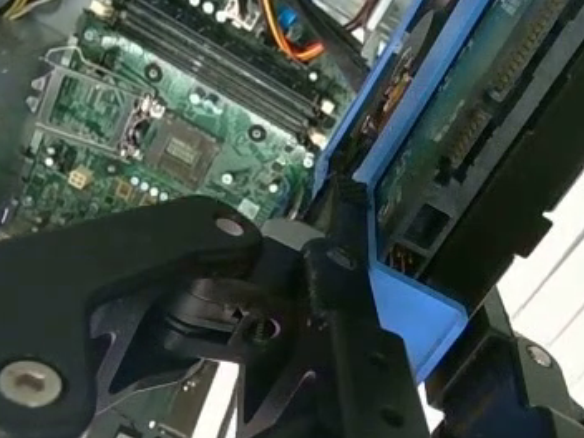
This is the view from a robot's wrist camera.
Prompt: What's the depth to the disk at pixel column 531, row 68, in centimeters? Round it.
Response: Estimated at 11 cm.

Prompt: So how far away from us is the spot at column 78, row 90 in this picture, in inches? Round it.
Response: Estimated at 18 in.

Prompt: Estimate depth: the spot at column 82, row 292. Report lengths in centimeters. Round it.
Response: 8 cm from the camera.

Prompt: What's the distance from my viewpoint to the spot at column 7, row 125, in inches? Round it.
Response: 17 in or so.

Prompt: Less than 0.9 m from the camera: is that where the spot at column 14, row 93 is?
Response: Yes

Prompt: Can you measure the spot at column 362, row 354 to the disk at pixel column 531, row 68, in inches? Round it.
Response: Estimated: 2 in.

